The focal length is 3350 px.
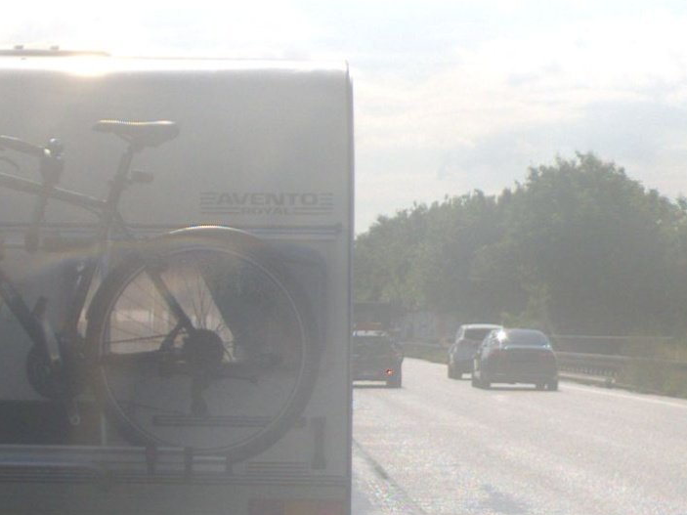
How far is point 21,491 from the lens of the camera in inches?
401

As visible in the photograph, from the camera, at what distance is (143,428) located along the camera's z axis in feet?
32.2

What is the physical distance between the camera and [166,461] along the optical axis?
987 cm

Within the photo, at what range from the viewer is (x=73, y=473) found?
982 centimetres

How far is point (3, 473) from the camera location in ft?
32.1

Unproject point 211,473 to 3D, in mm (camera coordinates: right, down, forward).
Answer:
(-393, 641, 9992)

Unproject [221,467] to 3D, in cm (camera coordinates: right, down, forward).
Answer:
(-37, 62, 997)

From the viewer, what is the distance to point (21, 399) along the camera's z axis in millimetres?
10265

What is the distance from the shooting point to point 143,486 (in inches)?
401

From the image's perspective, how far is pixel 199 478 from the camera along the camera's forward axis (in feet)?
32.7

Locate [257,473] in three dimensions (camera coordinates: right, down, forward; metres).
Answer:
(-0.26, 0.65, 10.06)

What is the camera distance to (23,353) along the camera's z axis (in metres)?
10.3
